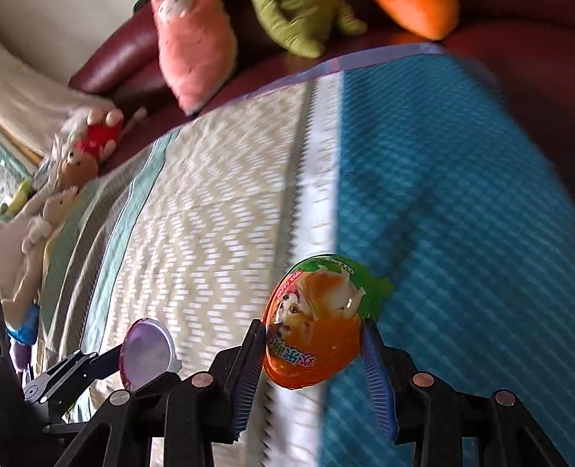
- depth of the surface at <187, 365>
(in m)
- 0.239m.
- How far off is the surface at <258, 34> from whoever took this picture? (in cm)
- 70.2cm.
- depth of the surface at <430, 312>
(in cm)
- 17.3cm.
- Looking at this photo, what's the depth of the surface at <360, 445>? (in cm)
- 14.5cm.
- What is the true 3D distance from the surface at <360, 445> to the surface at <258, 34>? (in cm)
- 94.3cm.
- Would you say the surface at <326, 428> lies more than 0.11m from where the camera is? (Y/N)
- Y.
